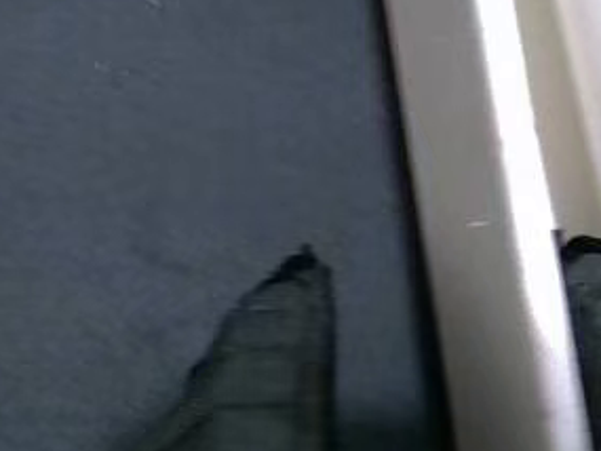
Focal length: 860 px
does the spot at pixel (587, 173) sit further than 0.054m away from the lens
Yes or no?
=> yes
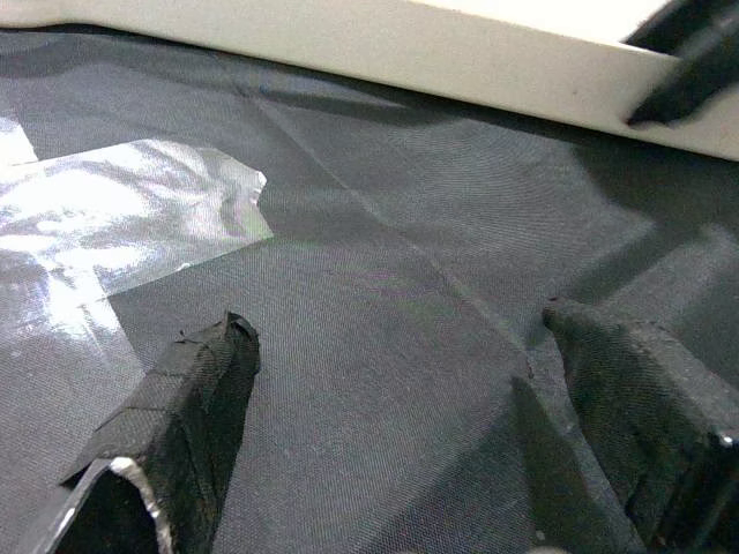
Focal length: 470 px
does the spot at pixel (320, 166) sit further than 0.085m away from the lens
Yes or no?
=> yes
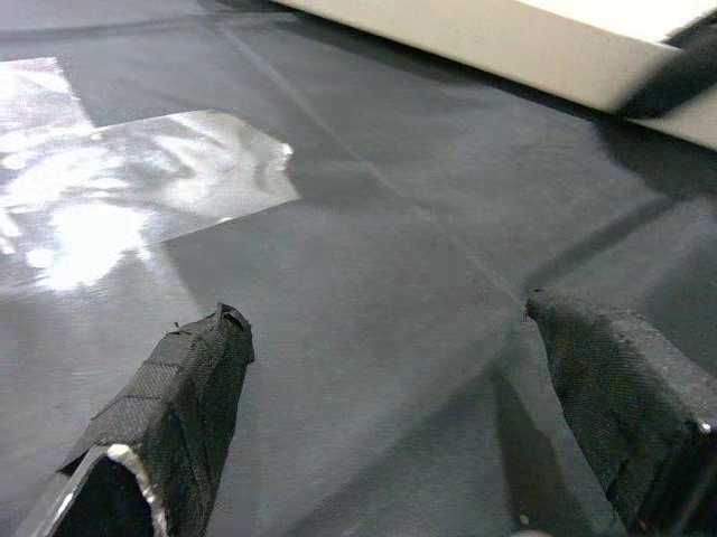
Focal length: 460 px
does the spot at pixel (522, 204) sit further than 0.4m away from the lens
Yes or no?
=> no
